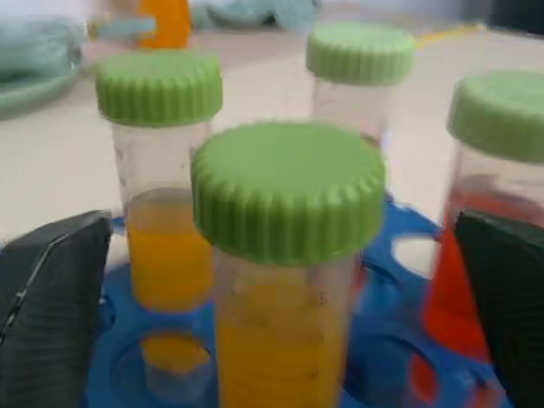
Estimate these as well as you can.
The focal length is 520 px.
Prompt: distance from camera to the yellow tube @ (287, 313)?
Options: 15.3 cm | 25.1 cm | 9.4 cm | 5.7 cm
Response: 9.4 cm

Prompt: Range to the spot at pixel (80, 348)?
Options: 8.1 cm | 3.2 cm | 5.1 cm | 12.9 cm
Response: 8.1 cm

Prompt: depth of the spot at pixel (219, 187)
Options: 5.1 cm | 8.1 cm
Response: 8.1 cm

Prompt: depth from camera for the spot at pixel (380, 282)
Options: 56.7 cm | 31.9 cm | 10.0 cm | 17.9 cm
Response: 17.9 cm

Prompt: I need to know: is the spot at pixel (231, 276) nearer the camera than the spot at pixel (198, 306) is?
Options: No | Yes
Response: Yes

Prompt: What's the distance from my viewpoint to the spot at pixel (206, 180)?
Options: 17.2 cm | 8.4 cm
Response: 8.4 cm

